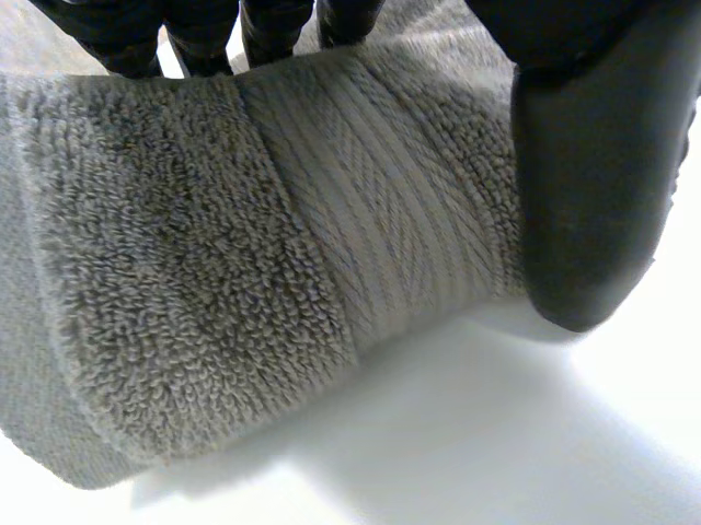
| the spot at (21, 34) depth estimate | 48.9 centimetres. |
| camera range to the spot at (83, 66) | 53.0 centimetres. |
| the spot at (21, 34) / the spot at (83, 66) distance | 6.3 centimetres. |
